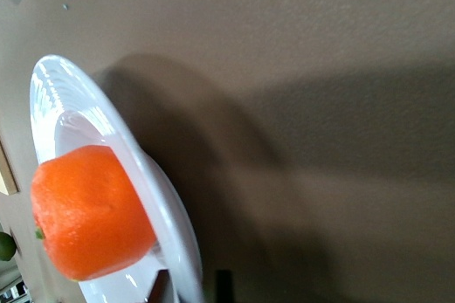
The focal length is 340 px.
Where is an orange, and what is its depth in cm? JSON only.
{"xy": [93, 222], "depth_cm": 15.7}
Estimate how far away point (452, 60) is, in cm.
7.7
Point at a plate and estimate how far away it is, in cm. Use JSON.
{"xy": [72, 114], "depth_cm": 19.2}
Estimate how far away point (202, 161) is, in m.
0.159
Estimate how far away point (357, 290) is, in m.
0.116
